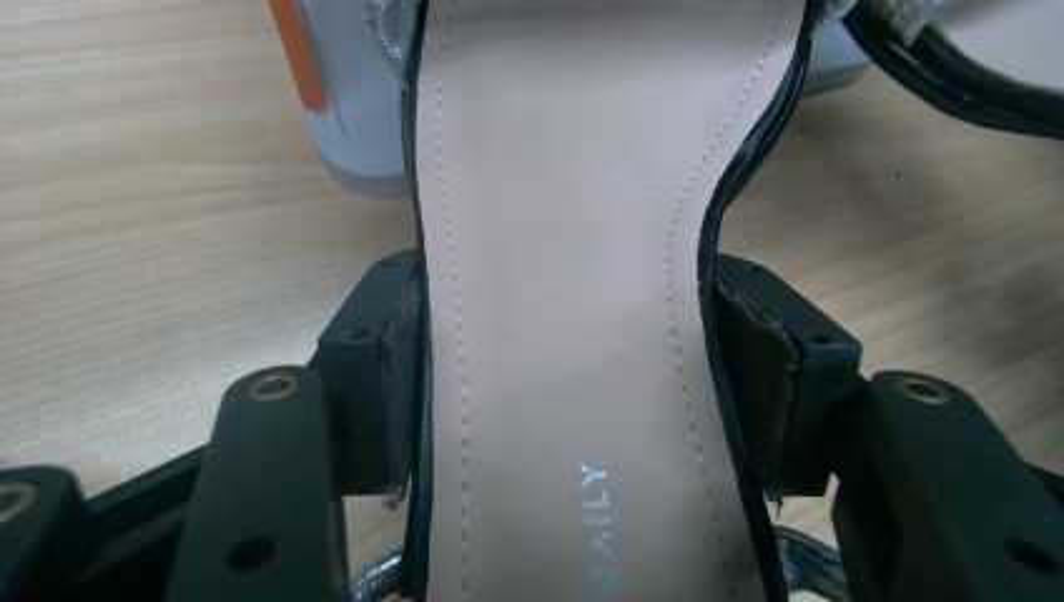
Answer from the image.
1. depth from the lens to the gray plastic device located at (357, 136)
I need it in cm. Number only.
17.9
